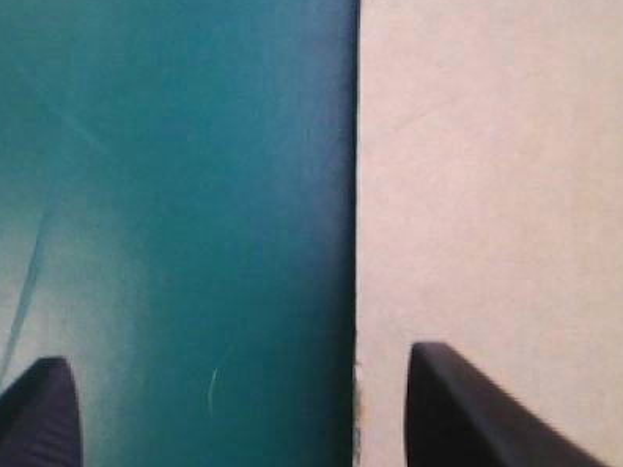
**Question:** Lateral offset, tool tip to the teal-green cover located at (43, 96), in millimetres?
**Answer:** Roughly 68 mm left for the teal-green cover located at (43, 96).

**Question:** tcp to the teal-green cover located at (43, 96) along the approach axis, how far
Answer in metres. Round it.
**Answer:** About 0.18 m, forward only.

